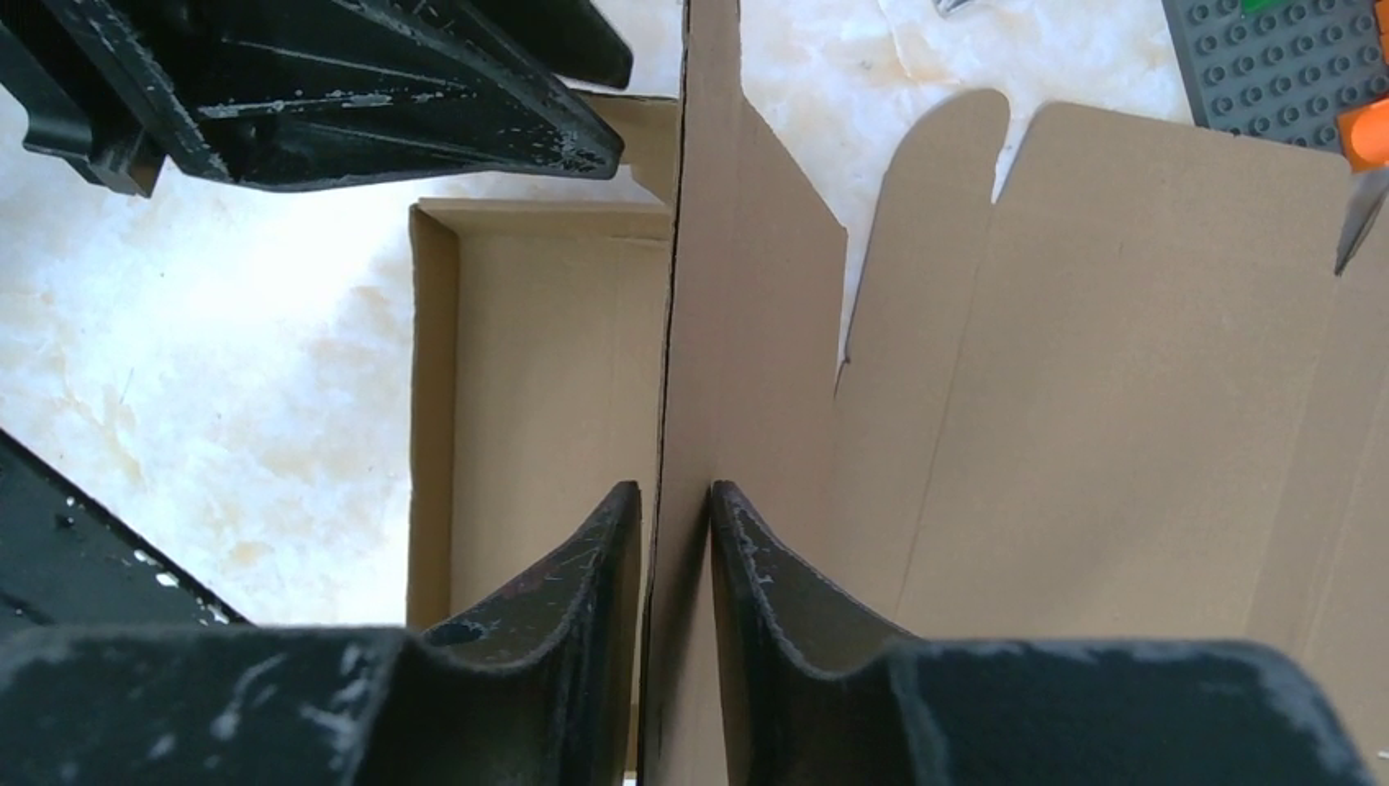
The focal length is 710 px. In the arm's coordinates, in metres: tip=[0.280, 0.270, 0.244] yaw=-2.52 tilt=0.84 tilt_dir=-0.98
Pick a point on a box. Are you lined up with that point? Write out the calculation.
Box: at (1083, 454)
Spot straight below the gripper: (664, 425)
Gap right in the image ≈ 0.227 m
Gap up in the image ≈ -0.013 m
Image right, in the arm's axes = (cos(yaw), sin(yaw)) = (cos(-2.52), sin(-2.52)) = (-0.813, -0.582)
Image up, in the arm's axes = (-sin(yaw), cos(yaw)) = (0.582, -0.813)
Move = gap right * image right + gap up * image up = 0.227 * (-0.813, -0.582) + (-0.013) * (0.582, -0.813) = (-0.192, -0.122) m
Goal = tip + move = (0.280, 0.270) + (-0.192, -0.122) = (0.088, 0.148) m
Length of the move = sqrt((-0.192)^2 + (-0.122)^2) = 0.227 m
Lined up (within 0.02 m)? 0.227 >= 0.02, so no
